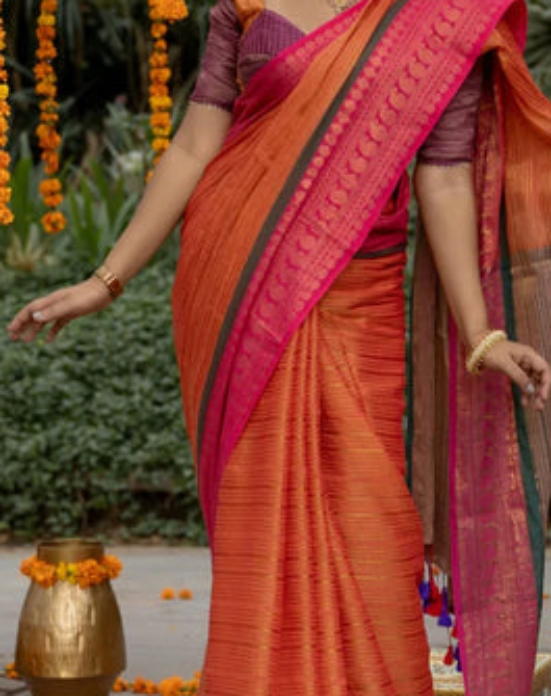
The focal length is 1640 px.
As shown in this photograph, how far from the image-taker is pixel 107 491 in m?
8.48

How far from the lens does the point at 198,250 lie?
3202 mm

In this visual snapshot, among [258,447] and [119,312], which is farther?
[119,312]

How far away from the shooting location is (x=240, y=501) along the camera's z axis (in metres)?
3.09

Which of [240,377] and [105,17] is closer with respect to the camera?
[240,377]

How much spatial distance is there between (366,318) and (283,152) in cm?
35

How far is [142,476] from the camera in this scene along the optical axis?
841cm

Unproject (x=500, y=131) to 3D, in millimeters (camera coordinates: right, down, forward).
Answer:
(455, -438, 3314)

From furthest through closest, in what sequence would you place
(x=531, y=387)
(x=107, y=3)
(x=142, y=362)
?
1. (x=107, y=3)
2. (x=142, y=362)
3. (x=531, y=387)

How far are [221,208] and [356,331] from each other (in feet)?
1.16

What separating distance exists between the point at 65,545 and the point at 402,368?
141cm

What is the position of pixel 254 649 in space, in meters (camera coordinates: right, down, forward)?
(-0.04, 0.55, 3.00)

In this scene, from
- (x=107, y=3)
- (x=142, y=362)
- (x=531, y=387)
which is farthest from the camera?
(x=107, y=3)

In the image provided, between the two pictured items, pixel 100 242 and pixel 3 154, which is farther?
pixel 100 242

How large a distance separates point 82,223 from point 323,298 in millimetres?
7094

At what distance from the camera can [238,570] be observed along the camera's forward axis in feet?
10.0

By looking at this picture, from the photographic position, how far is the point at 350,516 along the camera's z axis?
307cm

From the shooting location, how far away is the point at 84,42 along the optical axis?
493 inches

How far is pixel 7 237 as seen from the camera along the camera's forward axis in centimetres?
1009

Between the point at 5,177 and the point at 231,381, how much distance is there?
0.87m

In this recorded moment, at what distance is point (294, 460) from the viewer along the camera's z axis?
3.05 meters

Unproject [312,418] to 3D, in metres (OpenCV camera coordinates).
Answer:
(0.07, 0.13, 3.06)

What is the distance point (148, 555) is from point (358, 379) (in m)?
4.96
